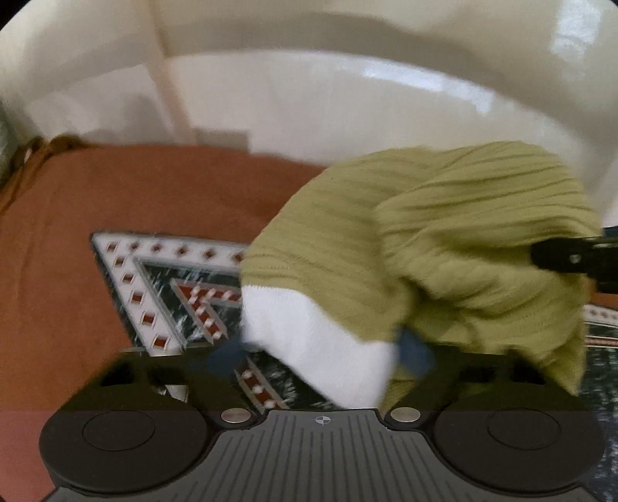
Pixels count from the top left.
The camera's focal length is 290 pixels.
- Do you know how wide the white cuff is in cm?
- 3.1 cm
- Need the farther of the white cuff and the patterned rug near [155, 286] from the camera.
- the patterned rug
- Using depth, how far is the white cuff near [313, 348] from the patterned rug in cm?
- 11.0 cm
